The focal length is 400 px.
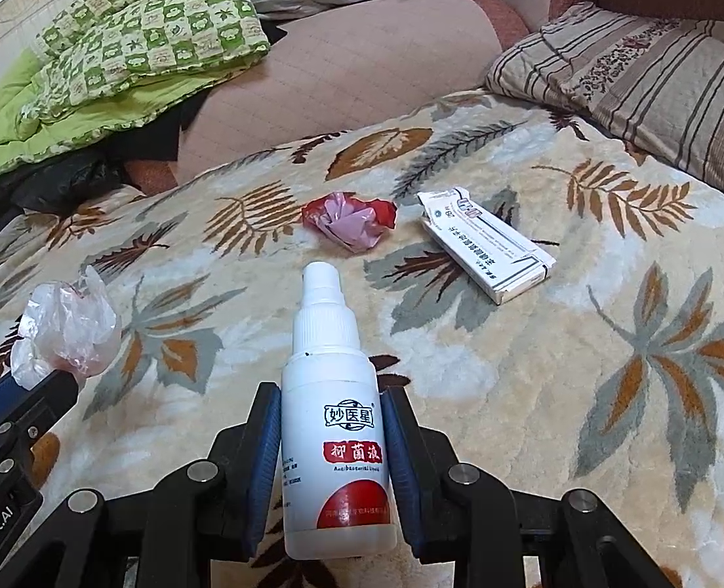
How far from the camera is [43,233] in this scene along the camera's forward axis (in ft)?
1.63

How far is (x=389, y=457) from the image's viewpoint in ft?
0.32

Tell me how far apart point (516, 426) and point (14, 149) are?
781 millimetres

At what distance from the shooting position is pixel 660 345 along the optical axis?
0.19 metres

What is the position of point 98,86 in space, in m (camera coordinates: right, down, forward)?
(-0.408, -0.331, 0.474)

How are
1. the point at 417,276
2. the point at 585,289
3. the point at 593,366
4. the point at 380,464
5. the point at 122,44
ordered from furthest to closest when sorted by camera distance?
1. the point at 122,44
2. the point at 417,276
3. the point at 585,289
4. the point at 593,366
5. the point at 380,464

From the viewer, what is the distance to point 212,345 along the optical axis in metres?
0.27

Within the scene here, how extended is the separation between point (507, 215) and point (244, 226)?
25.8 cm

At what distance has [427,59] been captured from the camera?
0.59 meters

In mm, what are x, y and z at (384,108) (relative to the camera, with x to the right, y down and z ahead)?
(41, -304, 613)

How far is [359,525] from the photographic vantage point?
0.09 metres

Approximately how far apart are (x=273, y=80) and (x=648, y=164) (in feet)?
1.78

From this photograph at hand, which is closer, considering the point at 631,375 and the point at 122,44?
the point at 631,375

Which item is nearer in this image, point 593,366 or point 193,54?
point 593,366

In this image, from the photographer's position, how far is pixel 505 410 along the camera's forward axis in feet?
0.62

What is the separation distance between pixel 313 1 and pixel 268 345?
652 mm

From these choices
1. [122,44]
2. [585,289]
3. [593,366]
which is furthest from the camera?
[122,44]

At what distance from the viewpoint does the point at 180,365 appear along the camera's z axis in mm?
262

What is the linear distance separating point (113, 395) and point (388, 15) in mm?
701

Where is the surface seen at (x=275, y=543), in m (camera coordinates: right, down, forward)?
(-0.037, 0.114, 0.155)

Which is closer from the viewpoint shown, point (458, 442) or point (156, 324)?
point (458, 442)

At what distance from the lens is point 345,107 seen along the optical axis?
60.0cm

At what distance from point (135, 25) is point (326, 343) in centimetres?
69.0
